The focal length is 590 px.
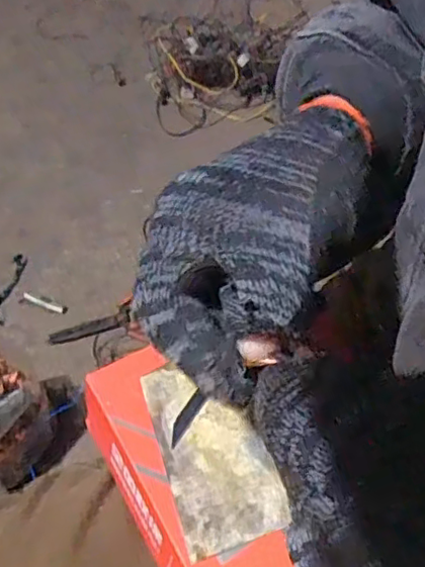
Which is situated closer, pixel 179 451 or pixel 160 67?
pixel 179 451

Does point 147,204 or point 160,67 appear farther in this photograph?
point 160,67

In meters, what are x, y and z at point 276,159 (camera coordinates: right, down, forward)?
(0.026, -0.050, 0.234)

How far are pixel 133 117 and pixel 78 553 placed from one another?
85.7 centimetres

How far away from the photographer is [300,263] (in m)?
0.210

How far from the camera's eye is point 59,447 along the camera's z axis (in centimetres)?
79.3

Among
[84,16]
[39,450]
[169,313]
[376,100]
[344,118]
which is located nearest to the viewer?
[169,313]

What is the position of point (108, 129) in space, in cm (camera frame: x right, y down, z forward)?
(-18.7, -28.0, 107.5)

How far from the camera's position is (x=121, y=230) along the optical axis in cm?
99.1

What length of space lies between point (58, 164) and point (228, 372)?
90.5 centimetres

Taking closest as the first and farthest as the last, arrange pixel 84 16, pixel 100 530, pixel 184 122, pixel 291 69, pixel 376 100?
pixel 376 100
pixel 291 69
pixel 100 530
pixel 184 122
pixel 84 16

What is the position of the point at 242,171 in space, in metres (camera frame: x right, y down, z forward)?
(0.012, -0.045, 0.232)

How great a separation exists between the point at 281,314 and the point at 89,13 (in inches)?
49.81

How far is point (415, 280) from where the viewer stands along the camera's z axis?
31.2 centimetres

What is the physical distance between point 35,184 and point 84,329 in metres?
0.292

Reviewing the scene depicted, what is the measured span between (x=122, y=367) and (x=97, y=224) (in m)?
0.651

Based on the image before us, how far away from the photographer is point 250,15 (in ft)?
3.749

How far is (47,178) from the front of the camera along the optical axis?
1028mm

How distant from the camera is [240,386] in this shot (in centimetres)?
21.2

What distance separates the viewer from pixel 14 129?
1.072 m

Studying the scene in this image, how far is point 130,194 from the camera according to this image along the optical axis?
1.027 metres

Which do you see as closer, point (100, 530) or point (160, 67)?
point (100, 530)

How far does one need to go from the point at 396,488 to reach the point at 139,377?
0.188 meters
